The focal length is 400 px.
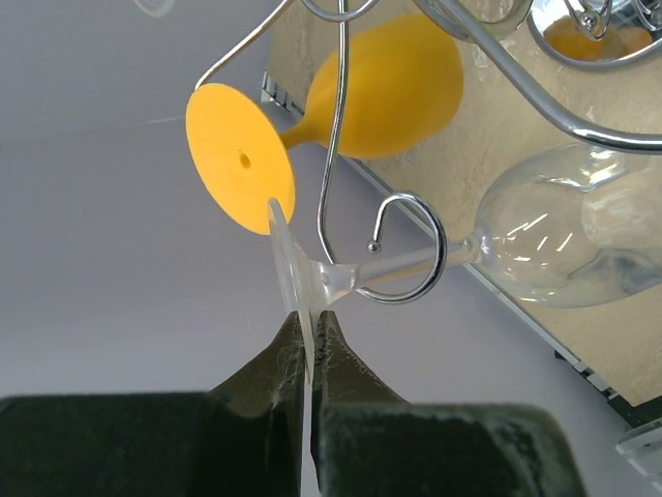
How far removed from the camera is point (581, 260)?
0.144 m

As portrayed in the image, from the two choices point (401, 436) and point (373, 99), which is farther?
point (373, 99)

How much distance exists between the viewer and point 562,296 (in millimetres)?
154

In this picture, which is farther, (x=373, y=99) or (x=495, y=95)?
(x=495, y=95)

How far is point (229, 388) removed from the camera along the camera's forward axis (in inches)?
3.12

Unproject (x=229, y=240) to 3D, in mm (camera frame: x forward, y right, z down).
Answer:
(514, -137, -14)

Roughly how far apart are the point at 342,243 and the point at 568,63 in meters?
0.326

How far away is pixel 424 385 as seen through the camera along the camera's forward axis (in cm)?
44.6

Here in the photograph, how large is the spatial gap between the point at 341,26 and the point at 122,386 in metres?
0.365

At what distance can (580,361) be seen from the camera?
0.480 metres

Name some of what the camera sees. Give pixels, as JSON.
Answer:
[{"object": "orange glass", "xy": [384, 88]}, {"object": "clear wine glass", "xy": [558, 244]}]

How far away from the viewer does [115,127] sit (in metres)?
0.590

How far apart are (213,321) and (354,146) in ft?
0.911

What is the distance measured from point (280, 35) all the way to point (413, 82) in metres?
0.479

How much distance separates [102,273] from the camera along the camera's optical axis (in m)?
0.436

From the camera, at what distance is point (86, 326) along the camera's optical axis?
1.293ft

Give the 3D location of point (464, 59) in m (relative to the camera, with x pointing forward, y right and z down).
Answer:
(0.435, 0.140, -0.210)

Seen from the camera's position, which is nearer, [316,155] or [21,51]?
[21,51]
